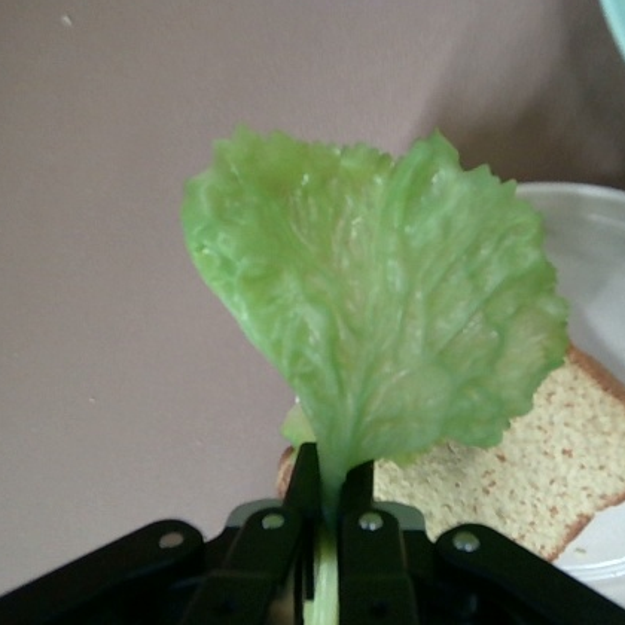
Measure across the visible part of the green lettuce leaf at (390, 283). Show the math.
True size ~ 8.8 cm
Endpoints: (314, 143), (479, 445)
Size in pixels = sqrt((479 - 314)**2 + (445 - 143)**2) = 344 px
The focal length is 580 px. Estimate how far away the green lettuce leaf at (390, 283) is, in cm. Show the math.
Distance from the camera = focal length * true size / size in pixels = 580 * 8.8 / 344 = 14.8 cm
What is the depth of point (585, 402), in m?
0.21
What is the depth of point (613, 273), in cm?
21.6
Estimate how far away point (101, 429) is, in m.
0.32
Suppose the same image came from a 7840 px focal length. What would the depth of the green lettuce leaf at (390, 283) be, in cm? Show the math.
Distance from the camera = focal length * true size / size in pixels = 7840 * 8.8 / 344 = 200.6 cm
